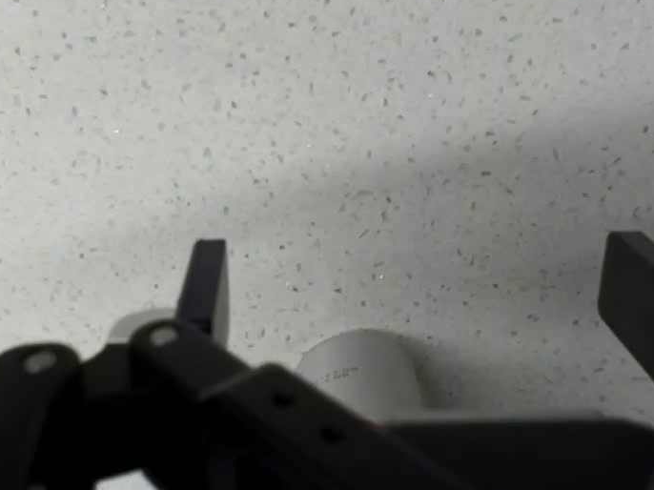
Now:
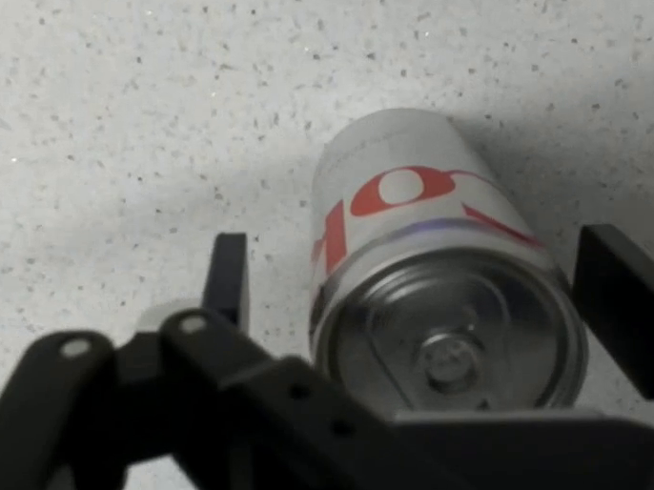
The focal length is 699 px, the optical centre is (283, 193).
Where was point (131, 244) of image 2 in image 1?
hidden
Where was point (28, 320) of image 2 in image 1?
hidden
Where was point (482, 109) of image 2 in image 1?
[416, 328]
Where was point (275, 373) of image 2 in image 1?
on the gripper
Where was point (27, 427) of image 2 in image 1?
on the gripper
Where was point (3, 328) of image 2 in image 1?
hidden
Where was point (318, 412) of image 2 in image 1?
on the gripper
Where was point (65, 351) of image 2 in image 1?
on the gripper
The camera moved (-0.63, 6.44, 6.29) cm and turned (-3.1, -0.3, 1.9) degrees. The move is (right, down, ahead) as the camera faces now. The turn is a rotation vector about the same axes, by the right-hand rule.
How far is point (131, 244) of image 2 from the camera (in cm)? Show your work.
In image 1: hidden, so can't triangulate
Depth ≈ 24.8 cm
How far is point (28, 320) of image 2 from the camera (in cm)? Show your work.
In image 1: hidden, so can't triangulate
Depth ≈ 26.2 cm
